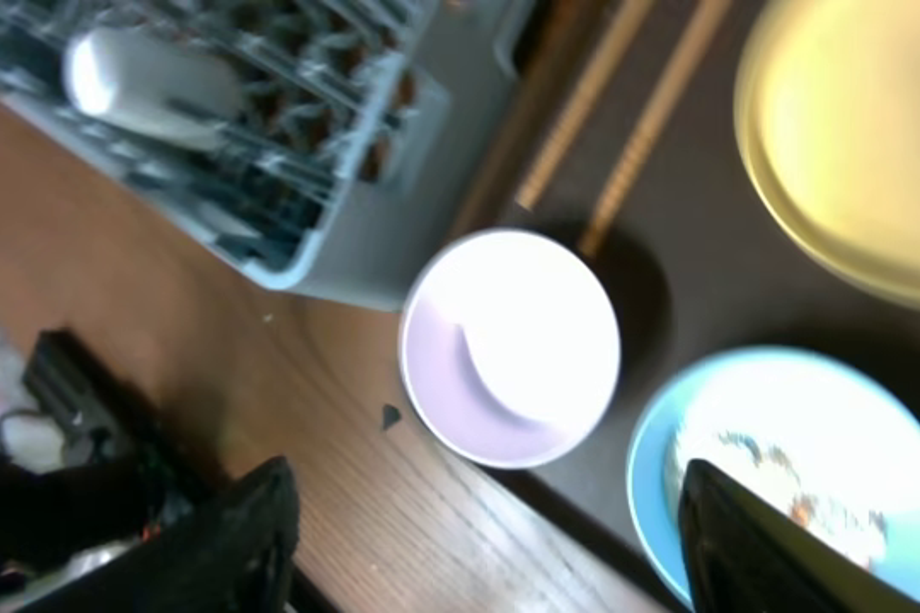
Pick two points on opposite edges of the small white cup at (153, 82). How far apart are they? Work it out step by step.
Real span ≈ 6.4 cm
Edge pixels: (137, 132), (166, 43)
Span in pixels = √((166 − 137)² + (132 − 43)²) = 94 px
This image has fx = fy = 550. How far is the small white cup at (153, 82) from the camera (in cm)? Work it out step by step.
Depth = focal length × real span / span in pixels = 550 × 6.4 / 94 = 37.4 cm
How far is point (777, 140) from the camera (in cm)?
27.6
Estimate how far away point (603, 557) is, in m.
0.302
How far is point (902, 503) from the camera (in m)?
0.226
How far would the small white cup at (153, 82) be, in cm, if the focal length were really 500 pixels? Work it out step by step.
Depth = focal length × real span / span in pixels = 500 × 6.4 / 94 = 34.0 cm
